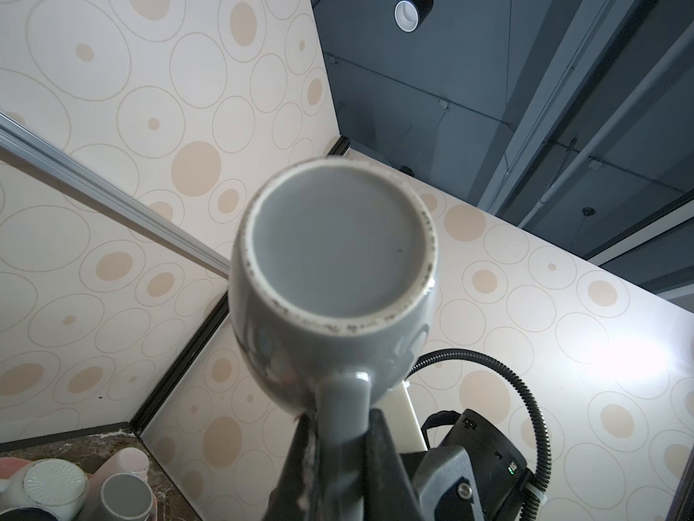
the surface at (540, 379) further than 11 inches from cam
True or false?
Answer: true
Guess how far the surface at (511, 113) is from the lens. Roughly is fine. Write numbers in words.
Answer: one hundred eight inches
Can you tell how far the surface at (610, 336) is from the camera? Roughly is fine. Write numbers in words.
Answer: twenty-six inches
In terms of distance to the camera, which is greater: the surface at (20, 195) or the surface at (310, 170)?
Answer: the surface at (20, 195)
Depth estimate for the surface at (100, 431), please. Roughly is fine. Write numbers in words.
Answer: twenty-five inches
how far is it the surface at (20, 195) to the surface at (100, 431)
Roughly is fine. Write numbers in words.
Answer: twenty-one inches
